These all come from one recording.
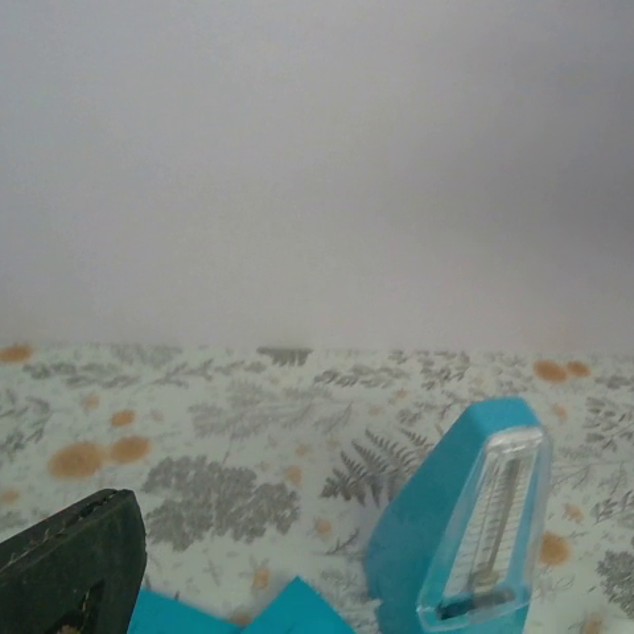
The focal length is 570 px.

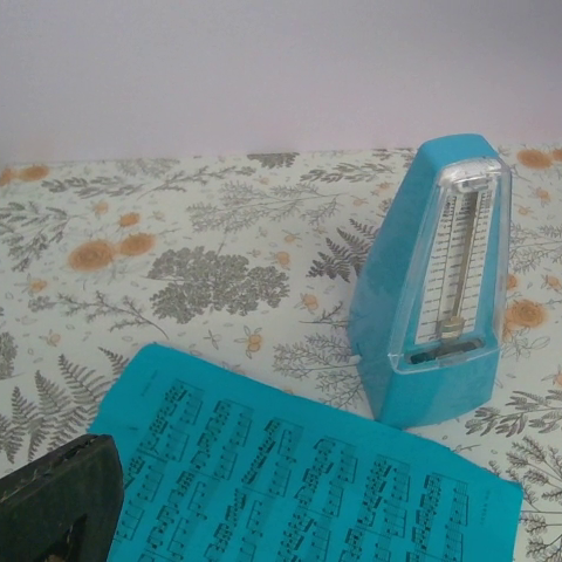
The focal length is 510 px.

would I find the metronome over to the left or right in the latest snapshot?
right
